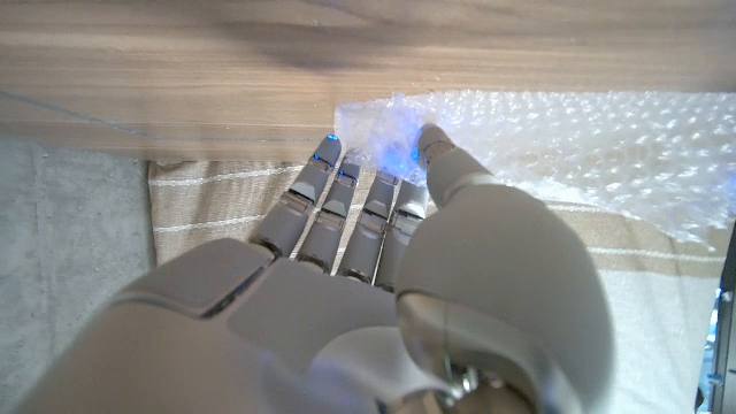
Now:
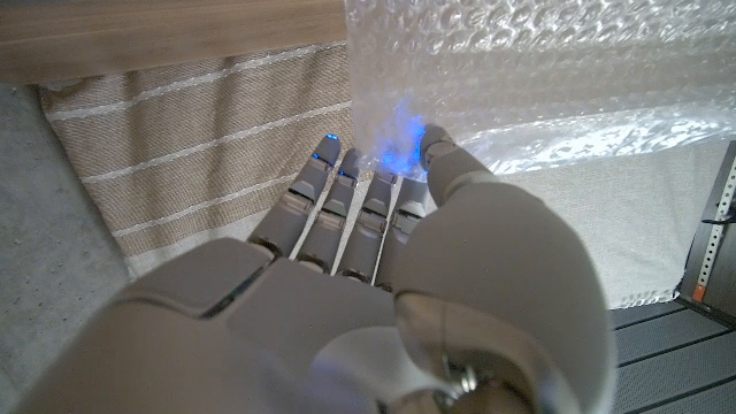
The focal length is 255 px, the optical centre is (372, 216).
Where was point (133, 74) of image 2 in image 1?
[216, 162]
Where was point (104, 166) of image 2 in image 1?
[173, 221]
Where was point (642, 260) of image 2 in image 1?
[642, 400]
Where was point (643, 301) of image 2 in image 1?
out of view
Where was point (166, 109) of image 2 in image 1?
[230, 189]
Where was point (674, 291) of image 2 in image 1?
out of view
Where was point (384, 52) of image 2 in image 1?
hidden
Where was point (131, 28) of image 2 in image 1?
[231, 148]
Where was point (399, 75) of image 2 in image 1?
hidden
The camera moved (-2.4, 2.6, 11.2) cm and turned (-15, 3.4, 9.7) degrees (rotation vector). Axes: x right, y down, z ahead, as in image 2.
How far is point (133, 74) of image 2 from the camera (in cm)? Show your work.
Same point in image 1: (216, 162)
Lens distortion: small, but non-square pixels can throw off triangulation
Depth: about 47.4 cm
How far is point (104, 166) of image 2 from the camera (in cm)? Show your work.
Same point in image 1: (173, 221)
Lens distortion: small
Without the rotation = (173, 221) rotated by (15, -3.4, -9.7) degrees = (143, 189)
Shift in x = 143 - 104 = 39 px
Pixels from centre = 143 - 372 = -229 px
Depth = (focal length * move right - pixels from centre * move ahead) / shift = (255 * (-2.4) - (-229) * 11.2) / 39 = (-612 - (-2564.8)) / 39 = 1952.8 / 39 = 50.1 cm
